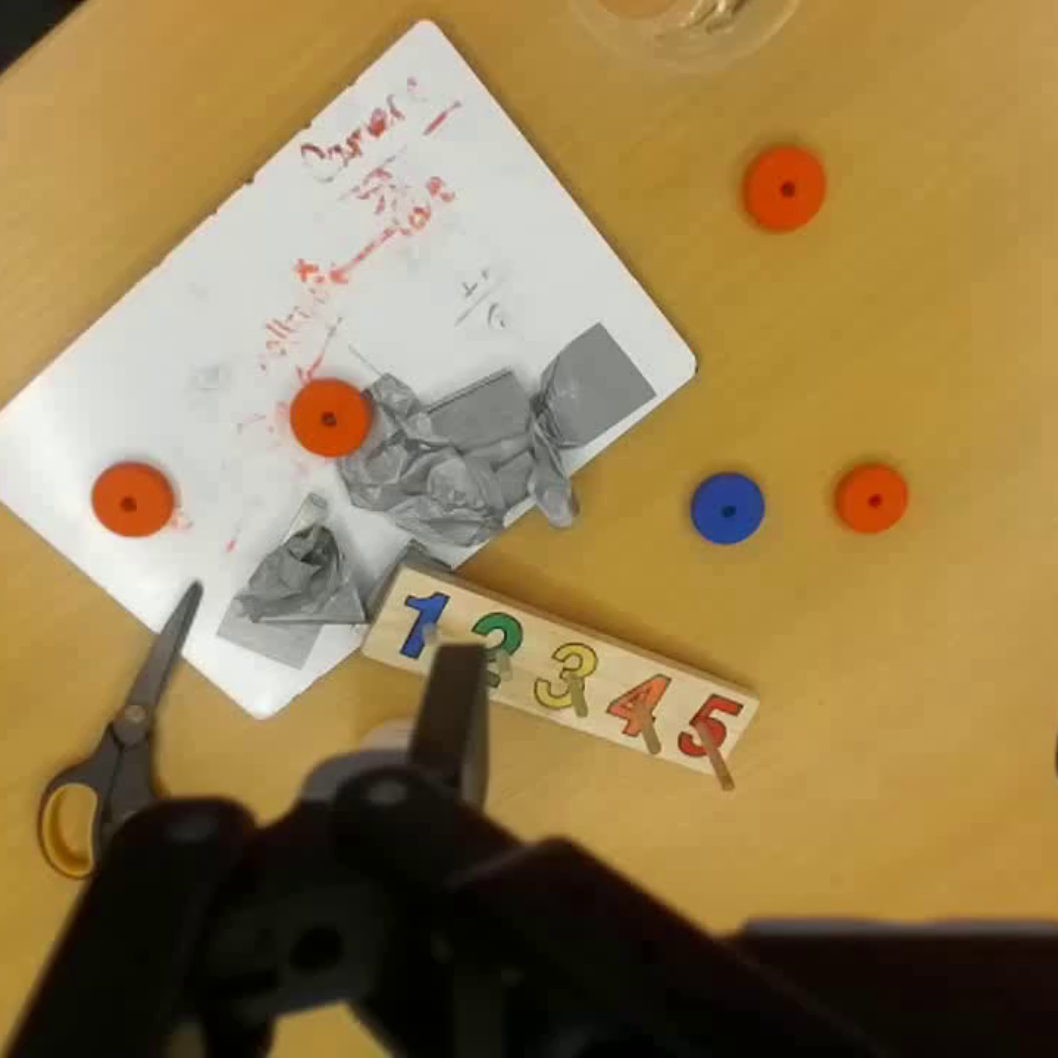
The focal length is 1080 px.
The orange disc — how wide is it in reality in cm? Tell me briefly.
Answer: Maybe 3.8 cm.
distance camera the orange disc
(in cm) Answer in a sentence.
Answer: It's about 52.1 cm away.
What's the distance between the whiteboard at (116,381) and the orange disc at (328,416) in cm? Tell me briefly.
Answer: About 9.9 cm.
